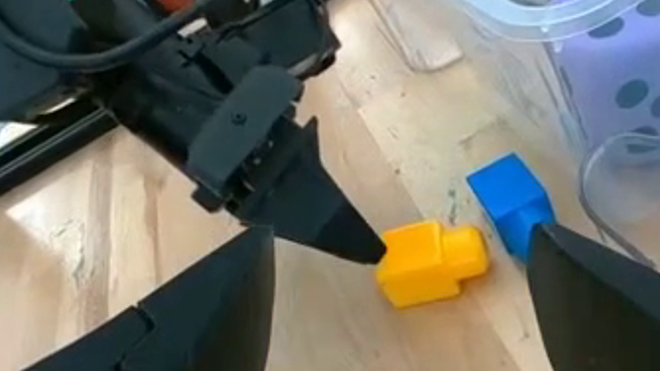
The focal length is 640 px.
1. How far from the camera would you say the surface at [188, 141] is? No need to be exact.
31 cm
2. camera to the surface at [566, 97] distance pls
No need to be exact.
28 cm
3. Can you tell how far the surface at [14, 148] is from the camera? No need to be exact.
73 cm
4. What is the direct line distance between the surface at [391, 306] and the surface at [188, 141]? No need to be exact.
15 cm
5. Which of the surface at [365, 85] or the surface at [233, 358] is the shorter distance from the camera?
The surface at [233, 358]
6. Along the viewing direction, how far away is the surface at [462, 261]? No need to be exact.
34 cm
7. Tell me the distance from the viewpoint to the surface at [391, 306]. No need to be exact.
36 cm
